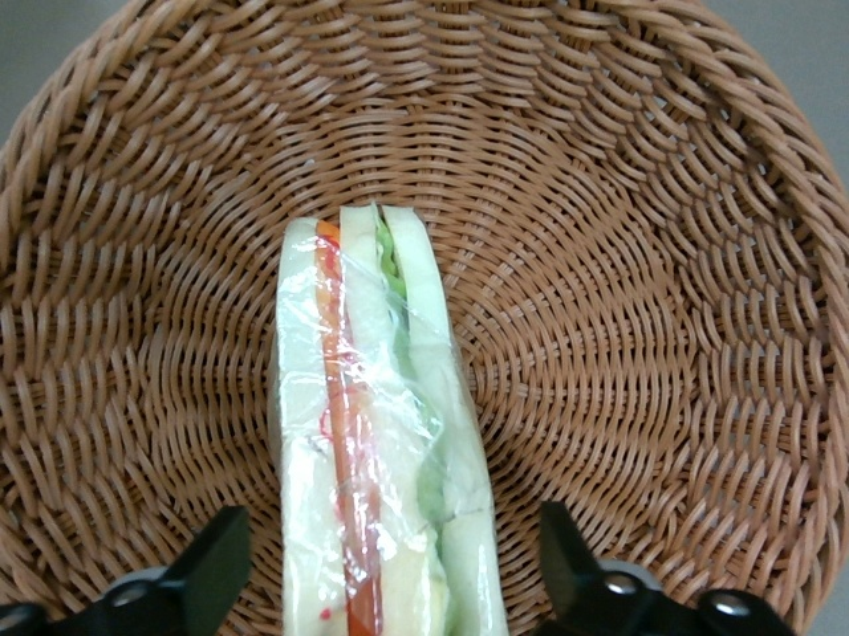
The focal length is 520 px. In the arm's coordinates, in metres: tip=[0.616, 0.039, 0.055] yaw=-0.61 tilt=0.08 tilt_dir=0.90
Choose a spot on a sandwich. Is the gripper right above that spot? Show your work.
Sandwich: pixel (378, 437)
Going straight down, the gripper lands at: (390, 489)
Offset right in the image ≈ -0.002 m
Offset up in the image ≈ 0.020 m
Image right, in the arm's axes = (cos(yaw), sin(yaw)) = (cos(-0.61), sin(-0.61)) = (0.820, -0.573)
Image up, in the arm's axes = (-sin(yaw), cos(yaw)) = (0.573, 0.820)
Move = offset right · image right + offset up · image up = -0.002 · (0.820, -0.573) + 0.020 · (0.573, 0.820) = (0.010, 0.018) m
New position = tip + move = (0.616, 0.039) + (0.010, 0.018) = (0.626, 0.057) m
Distance to move = √(0.010² + 0.018²) = 0.021 m
Lined up (within 0.02 m)? 0.021 ≥ 0.02, so no
